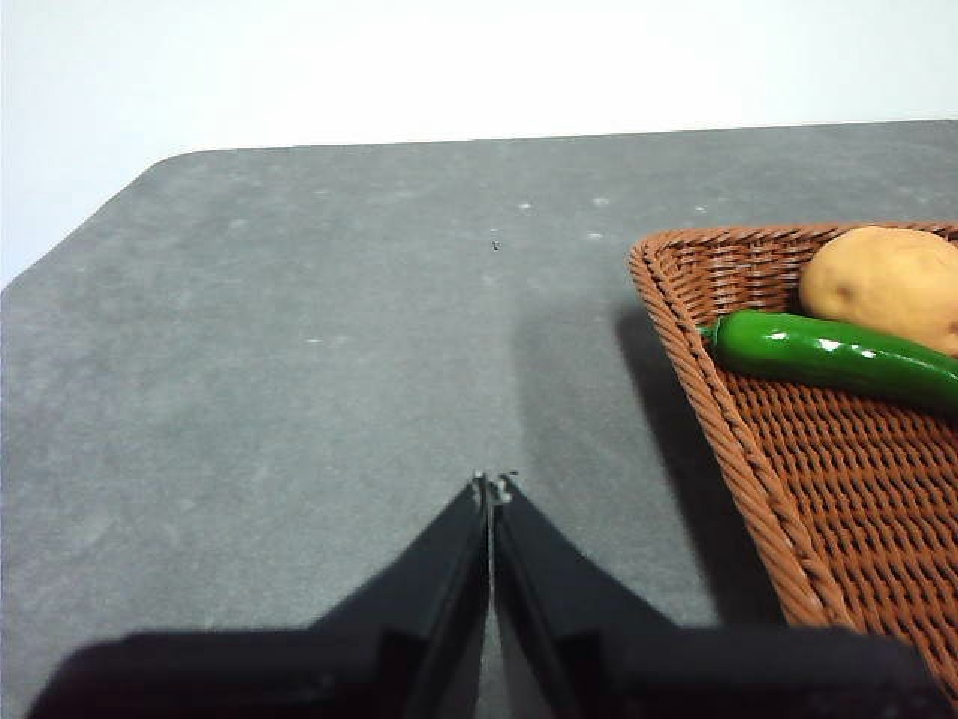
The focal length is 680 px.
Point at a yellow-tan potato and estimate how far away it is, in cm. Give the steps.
Position in the image: (879, 277)
Edge pixels: (875, 328), (904, 229)
Size in pixels = sqrt((904 - 875)**2 + (328 - 229)**2) = 103 px
Physical size ~ 5.2 cm
Distance from the camera = focal length * physical size / size in pixels = 680 * 5.2 / 103 = 34.3 cm
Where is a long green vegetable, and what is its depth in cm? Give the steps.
Position in the image: (773, 345)
Edge pixels: (826, 385), (839, 322)
Size in pixels = sqrt((839 - 826)**2 + (385 - 322)**2) = 64 px
Physical size ~ 3.0 cm
Distance from the camera = focal length * physical size / size in pixels = 680 * 3.0 / 64 = 31.9 cm
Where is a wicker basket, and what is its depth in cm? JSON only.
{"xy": [843, 480], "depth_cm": 28.1}
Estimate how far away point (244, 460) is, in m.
0.320
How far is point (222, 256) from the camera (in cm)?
50.8
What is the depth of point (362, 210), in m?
0.577
